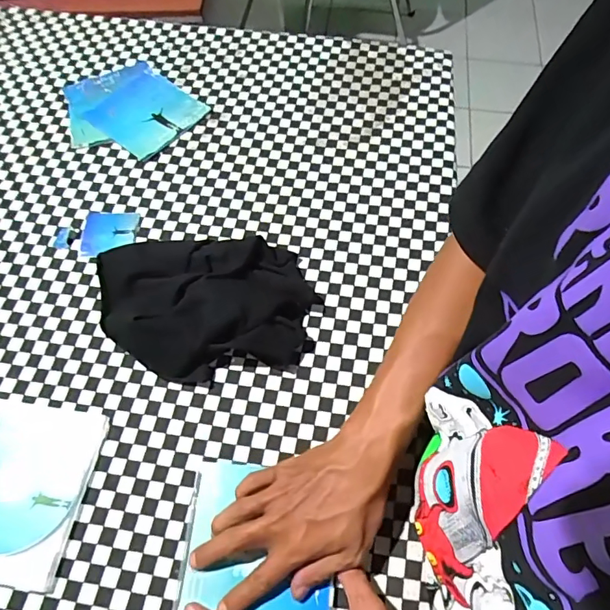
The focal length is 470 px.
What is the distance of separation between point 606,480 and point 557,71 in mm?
219

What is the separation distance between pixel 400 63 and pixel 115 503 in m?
0.666

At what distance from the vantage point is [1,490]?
0.416m

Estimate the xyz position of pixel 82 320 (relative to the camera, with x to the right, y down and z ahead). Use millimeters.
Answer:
(-241, 17, 505)

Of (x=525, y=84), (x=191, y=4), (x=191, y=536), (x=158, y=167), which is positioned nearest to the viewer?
(x=191, y=536)

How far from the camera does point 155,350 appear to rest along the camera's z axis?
460mm

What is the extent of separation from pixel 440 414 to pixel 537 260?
0.406ft

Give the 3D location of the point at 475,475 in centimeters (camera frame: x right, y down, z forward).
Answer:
(9.0, 9.0, 24.5)

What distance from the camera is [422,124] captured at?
0.625 m

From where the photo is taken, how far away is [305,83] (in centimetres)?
66.8

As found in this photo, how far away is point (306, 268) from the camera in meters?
0.524

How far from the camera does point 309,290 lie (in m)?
0.502

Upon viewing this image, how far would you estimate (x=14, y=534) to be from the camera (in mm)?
400

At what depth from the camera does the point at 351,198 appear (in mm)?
569

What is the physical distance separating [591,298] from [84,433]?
0.431 metres

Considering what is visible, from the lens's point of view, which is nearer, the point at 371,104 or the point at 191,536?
the point at 191,536

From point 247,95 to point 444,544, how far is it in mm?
606

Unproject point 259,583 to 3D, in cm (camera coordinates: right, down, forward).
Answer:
(-3.6, 21.7, 36.3)

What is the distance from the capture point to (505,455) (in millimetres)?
233

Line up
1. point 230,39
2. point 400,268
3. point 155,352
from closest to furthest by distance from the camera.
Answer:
point 155,352 → point 400,268 → point 230,39

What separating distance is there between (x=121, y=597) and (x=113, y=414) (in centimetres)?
15.5

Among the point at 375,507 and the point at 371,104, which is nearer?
the point at 375,507

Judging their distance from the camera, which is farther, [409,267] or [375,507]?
[409,267]
